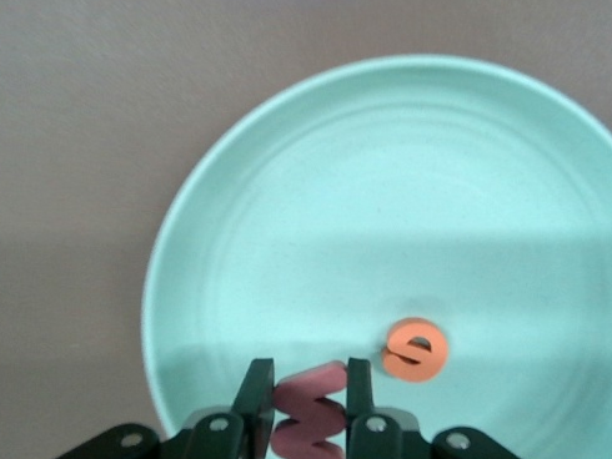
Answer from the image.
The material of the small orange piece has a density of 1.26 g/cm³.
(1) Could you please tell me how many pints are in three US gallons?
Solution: 24 US pints
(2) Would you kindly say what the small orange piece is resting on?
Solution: The small orange piece is resting on the mint-green plate.
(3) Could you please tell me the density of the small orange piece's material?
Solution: The density of its material is 1.26 g/cm³.
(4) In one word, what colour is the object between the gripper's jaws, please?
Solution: Pink
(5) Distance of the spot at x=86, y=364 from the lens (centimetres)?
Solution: 21.1 cm
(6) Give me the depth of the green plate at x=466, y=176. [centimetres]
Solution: 18.6 cm
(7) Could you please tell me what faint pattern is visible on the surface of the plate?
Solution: Faint concentric rings
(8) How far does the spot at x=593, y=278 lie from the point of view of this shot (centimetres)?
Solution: 18.8 cm
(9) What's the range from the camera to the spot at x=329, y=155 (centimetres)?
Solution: 18.6 cm
